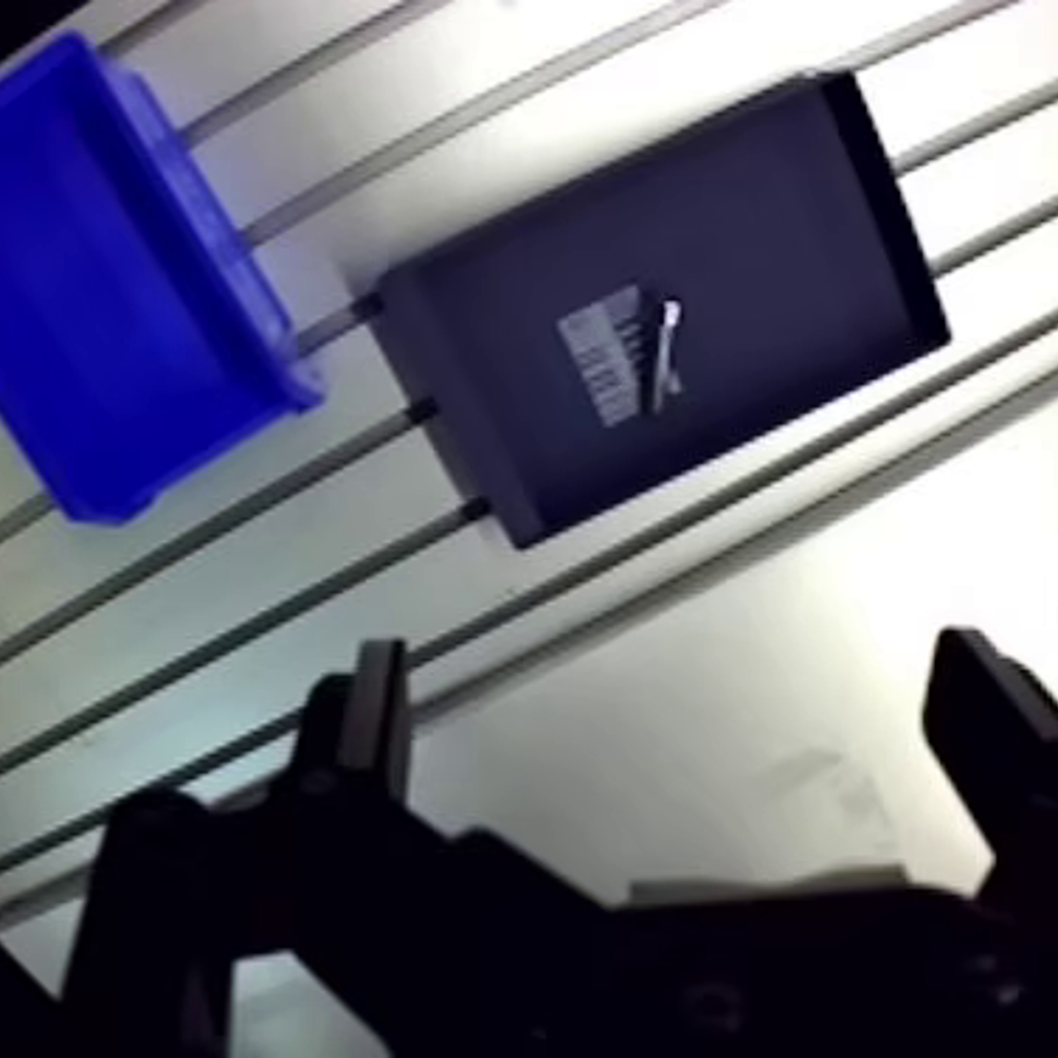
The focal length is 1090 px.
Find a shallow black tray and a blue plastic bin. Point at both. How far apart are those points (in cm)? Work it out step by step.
Shallow black tray: pixel (820, 237), depth ≈ 43.0 cm
Blue plastic bin: pixel (85, 279), depth ≈ 42.1 cm
Offset in the image plane ≈ 30.9 cm
Depth offset = 43.0 - 42.1 = 0.9 cm
Distance = √(offset in the image plane² + depth offset²) = √(30.9² + 0.9²) = 30.9 cm
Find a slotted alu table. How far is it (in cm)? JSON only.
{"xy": [932, 564], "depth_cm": 48.5}
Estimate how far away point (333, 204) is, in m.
0.42
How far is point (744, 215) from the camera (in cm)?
42.6
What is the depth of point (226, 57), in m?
0.40
